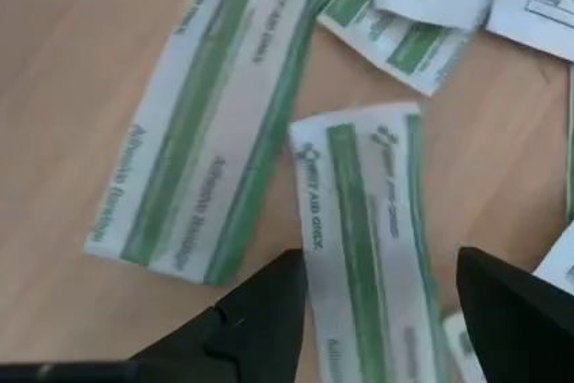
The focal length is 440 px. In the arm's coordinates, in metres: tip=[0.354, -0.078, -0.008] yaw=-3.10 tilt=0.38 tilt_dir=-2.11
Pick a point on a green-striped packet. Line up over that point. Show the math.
Green-striped packet: pixel (356, 147)
Where the gripper would land: (378, 263)
Gap right in the image ≈ -0.007 m
Gap up in the image ≈ 0.028 m
Image right, in the arm's axes = (cos(yaw), sin(yaw)) = (cos(-3.10), sin(-3.10)) = (-0.999, -0.042)
Image up, in the arm's axes = (-sin(yaw), cos(yaw)) = (0.042, -0.999)
Move = gap right × image right + gap up × image up = -0.007 × (-0.999, -0.042) + 0.028 × (0.042, -0.999) = (0.008, -0.028) m
Target = tip + move = (0.354, -0.078) + (0.008, -0.028) = (0.362, -0.106) m
Length of the move = √(0.008² + (-0.028)²) = 0.029 m
Lined up before the move (within 0.02 m)? 0.029 ≥ 0.02, so no
